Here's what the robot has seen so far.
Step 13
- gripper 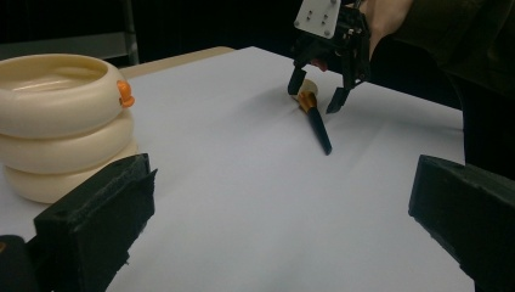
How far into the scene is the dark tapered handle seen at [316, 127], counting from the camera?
Approximately 14.8 inches.
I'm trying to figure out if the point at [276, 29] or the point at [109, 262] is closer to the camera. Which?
That's the point at [109, 262].
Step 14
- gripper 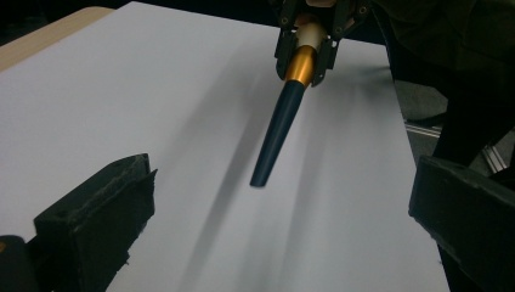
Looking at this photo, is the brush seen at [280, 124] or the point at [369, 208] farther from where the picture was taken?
The point at [369, 208], I'd say.
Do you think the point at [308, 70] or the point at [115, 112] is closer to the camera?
Closer: the point at [308, 70]
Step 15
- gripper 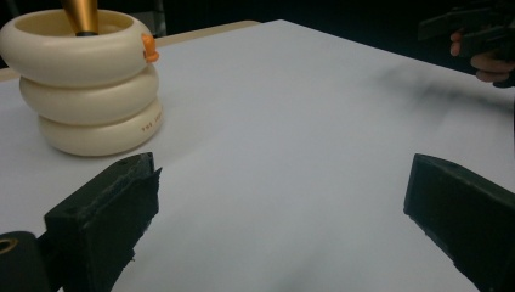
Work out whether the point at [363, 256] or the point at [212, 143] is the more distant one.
It would be the point at [212, 143].
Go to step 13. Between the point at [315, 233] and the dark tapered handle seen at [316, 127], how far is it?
Roughly 6.9 inches.
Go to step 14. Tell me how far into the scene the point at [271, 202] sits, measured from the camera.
Close to 9.4 inches.
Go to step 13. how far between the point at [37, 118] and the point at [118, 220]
6.4 inches
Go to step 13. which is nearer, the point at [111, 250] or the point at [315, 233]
The point at [111, 250] is nearer the lens.
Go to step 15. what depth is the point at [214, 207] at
I'd say 8.2 inches.
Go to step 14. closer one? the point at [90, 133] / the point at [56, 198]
The point at [56, 198] is closest.
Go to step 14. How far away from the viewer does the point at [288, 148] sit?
It's roughly 11.2 inches from the lens.
